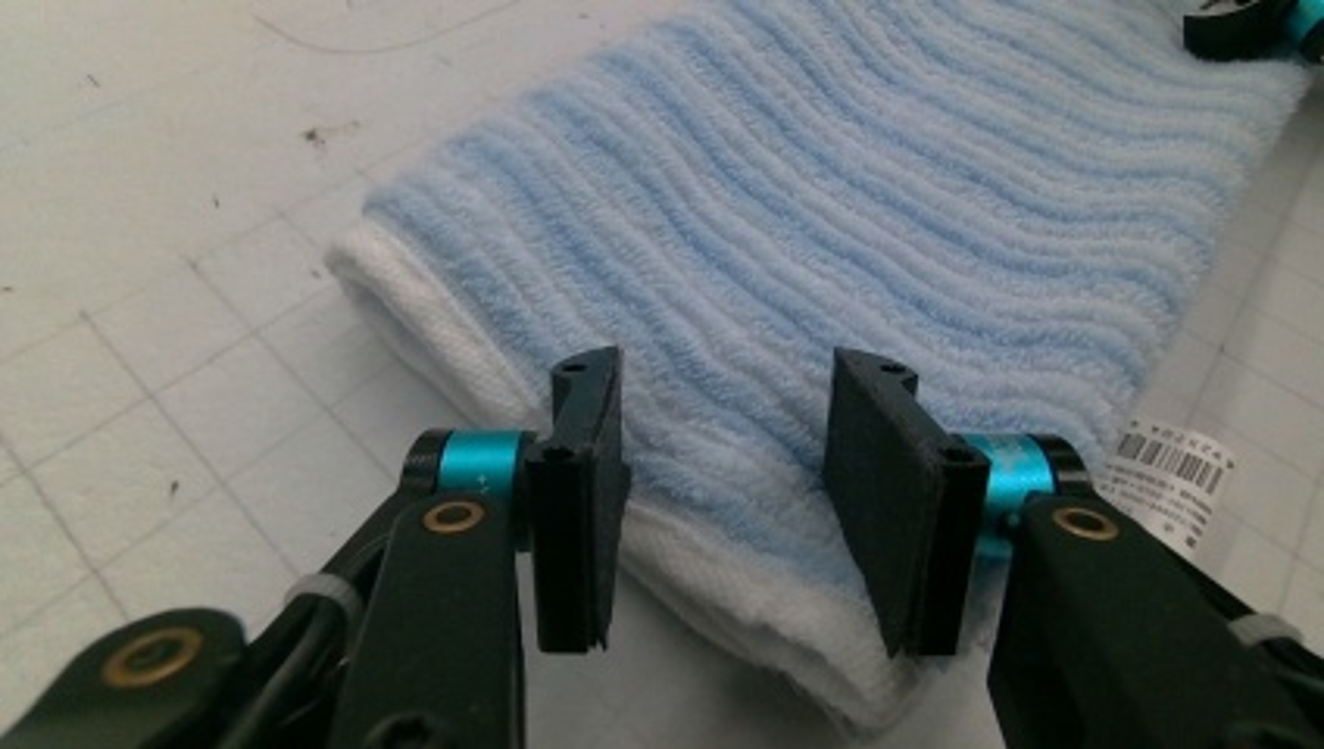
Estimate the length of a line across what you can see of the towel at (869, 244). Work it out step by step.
Real span ~ 12.8 cm
Edges: (619, 42), (1110, 439)
Span in pixels = sqrt((1110 - 619)**2 + (439 - 42)**2) = 631 px
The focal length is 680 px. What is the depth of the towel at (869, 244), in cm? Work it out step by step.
Depth = focal length * real span / span in pixels = 680 * 12.8 / 631 = 13.8 cm
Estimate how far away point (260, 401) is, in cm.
12.0
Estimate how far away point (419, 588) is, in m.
0.058
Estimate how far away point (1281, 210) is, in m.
0.177
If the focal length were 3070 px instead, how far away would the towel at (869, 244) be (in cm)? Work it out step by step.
Depth = focal length * real span / span in pixels = 3070 * 12.8 / 631 = 62.3 cm
